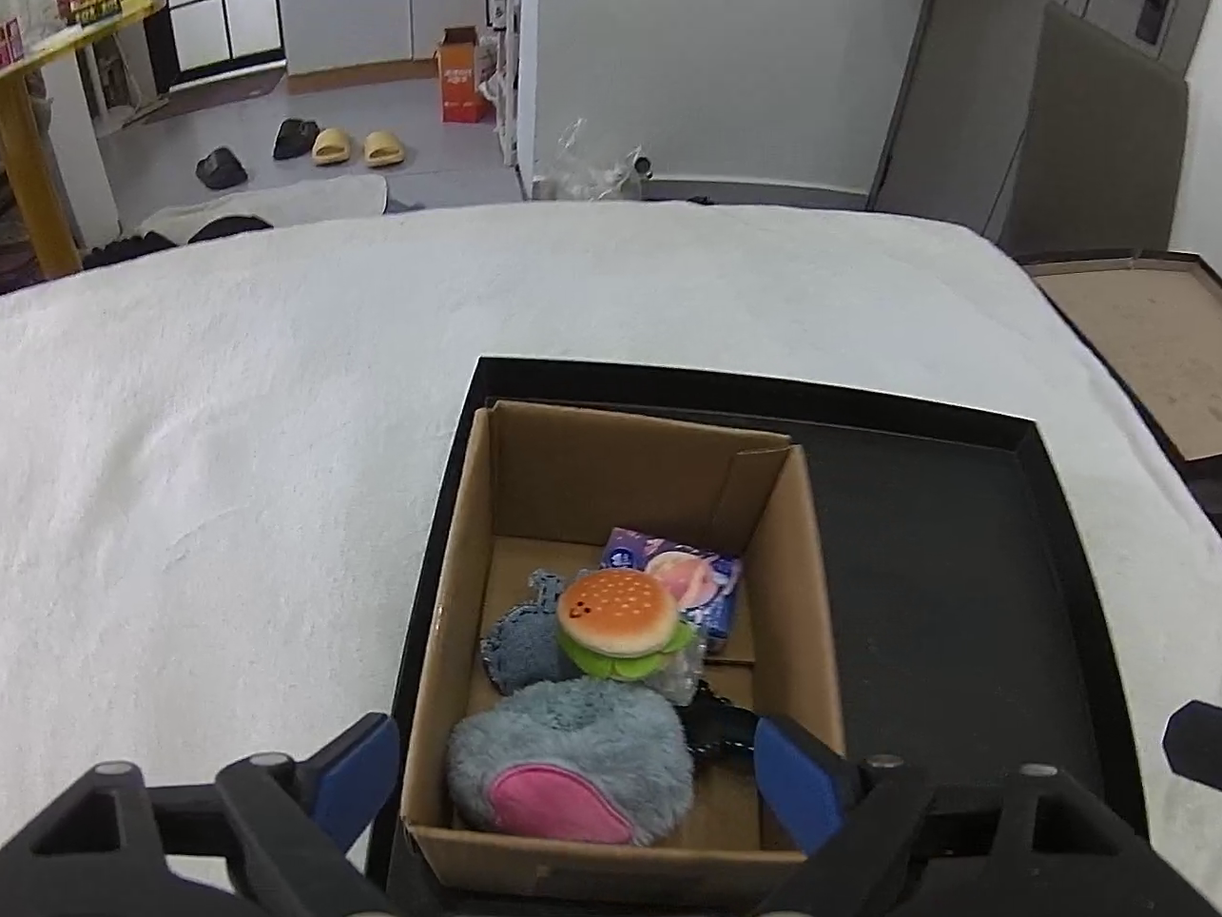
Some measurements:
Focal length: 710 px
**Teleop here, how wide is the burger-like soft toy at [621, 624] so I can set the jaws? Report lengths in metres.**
0.05 m.

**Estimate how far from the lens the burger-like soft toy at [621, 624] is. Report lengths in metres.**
0.28 m.

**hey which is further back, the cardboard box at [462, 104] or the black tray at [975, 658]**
The cardboard box.

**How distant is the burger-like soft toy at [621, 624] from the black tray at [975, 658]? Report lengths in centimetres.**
23 cm.

